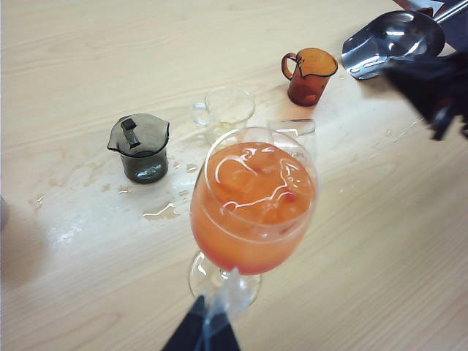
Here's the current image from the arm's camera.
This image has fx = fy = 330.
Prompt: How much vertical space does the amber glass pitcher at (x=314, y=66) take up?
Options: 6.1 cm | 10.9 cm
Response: 6.1 cm

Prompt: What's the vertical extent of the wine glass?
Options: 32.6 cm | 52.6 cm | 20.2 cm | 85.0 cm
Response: 20.2 cm

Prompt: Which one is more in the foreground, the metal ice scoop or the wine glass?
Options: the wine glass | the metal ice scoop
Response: the wine glass

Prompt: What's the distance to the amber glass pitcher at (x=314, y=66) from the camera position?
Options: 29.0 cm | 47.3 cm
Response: 47.3 cm

